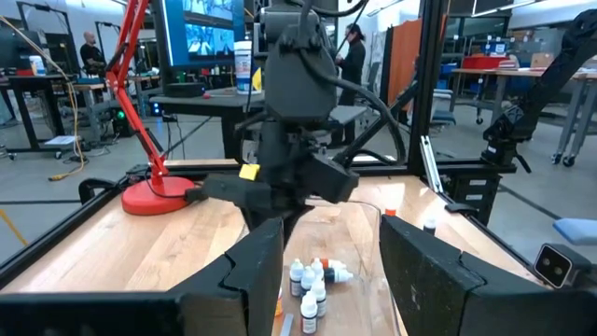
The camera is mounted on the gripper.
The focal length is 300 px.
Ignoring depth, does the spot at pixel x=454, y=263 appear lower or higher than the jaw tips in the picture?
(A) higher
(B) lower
(B)
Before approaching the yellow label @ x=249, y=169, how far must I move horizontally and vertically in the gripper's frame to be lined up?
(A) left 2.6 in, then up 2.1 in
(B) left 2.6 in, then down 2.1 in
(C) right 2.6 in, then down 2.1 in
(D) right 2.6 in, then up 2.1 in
(B)
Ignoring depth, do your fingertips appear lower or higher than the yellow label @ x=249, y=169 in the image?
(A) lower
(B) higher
(A)
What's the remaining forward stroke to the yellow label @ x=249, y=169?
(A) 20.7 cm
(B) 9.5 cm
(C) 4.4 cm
(A)
